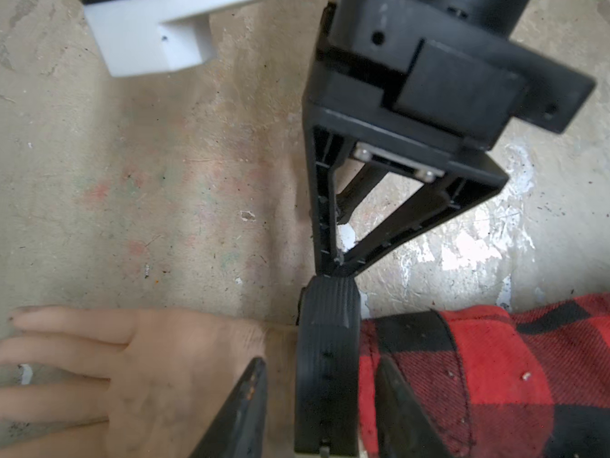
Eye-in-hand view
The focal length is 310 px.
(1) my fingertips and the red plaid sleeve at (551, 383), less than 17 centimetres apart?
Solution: yes
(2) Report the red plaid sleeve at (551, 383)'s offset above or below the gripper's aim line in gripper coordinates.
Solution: down 33 millimetres
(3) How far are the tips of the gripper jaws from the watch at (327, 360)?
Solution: 12 millimetres
